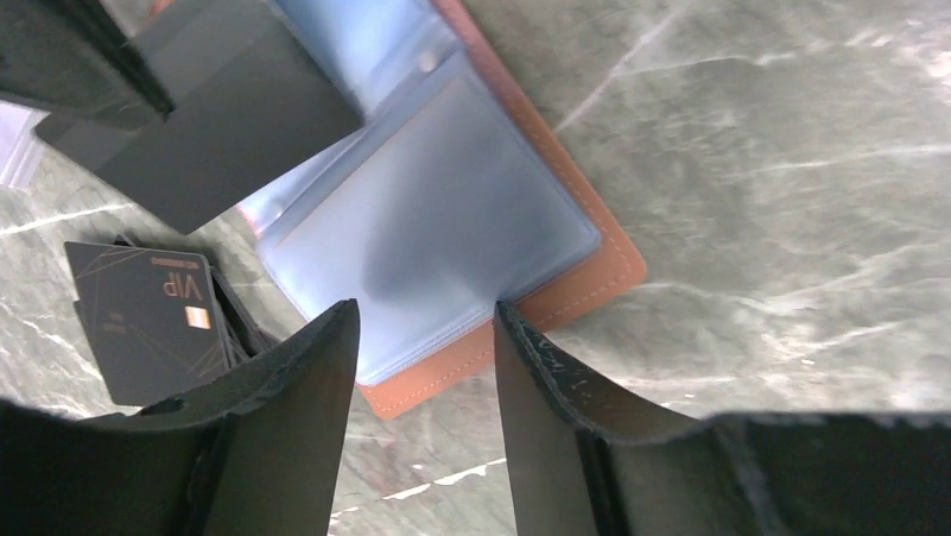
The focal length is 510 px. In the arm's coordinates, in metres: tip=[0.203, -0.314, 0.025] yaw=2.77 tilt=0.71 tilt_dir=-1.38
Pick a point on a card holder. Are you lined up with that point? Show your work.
Card holder: pixel (444, 216)
Where the gripper would land if it went straight down: (437, 304)
Error right in the picture ≈ 0.002 m
Error up in the picture ≈ 0.028 m
Picture right, in the arm's axes = (cos(yaw), sin(yaw)) = (cos(2.77), sin(2.77)) = (-0.932, 0.363)
Picture up, in the arm's axes = (-sin(yaw), cos(yaw)) = (-0.363, -0.932)
Move = error right × picture right + error up × picture up = 0.002 × (-0.932, 0.363) + 0.028 × (-0.363, -0.932) = (-0.012, -0.025) m
Goal = tip + move = (0.203, -0.314) + (-0.012, -0.025) = (0.191, -0.339) m
Length of the move = √((-0.012)² + (-0.025)²) = 0.028 m
Lined up (within 0.02 m)? 0.028 ≥ 0.02, so no
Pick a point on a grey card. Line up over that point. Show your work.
Grey card: pixel (223, 114)
Where the gripper would land if it went straight down: (437, 304)
Error right in the picture ≈ -0.060 m
Error up in the picture ≈ 0.055 m
Picture right, in the arm's axes = (cos(yaw), sin(yaw)) = (cos(2.77), sin(2.77)) = (-0.932, 0.363)
Picture up, in the arm's axes = (-sin(yaw), cos(yaw)) = (-0.363, -0.932)
Move = error right × picture right + error up × picture up = -0.060 × (-0.932, 0.363) + 0.055 × (-0.363, -0.932) = (0.036, -0.073) m
Goal = tip + move = (0.203, -0.314) + (0.036, -0.073) = (0.239, -0.387) m
Length of the move = √(0.036² + (-0.073)²) = 0.081 m
Lined up to begin with (within 0.02 m)? 0.081 ≥ 0.02, so no
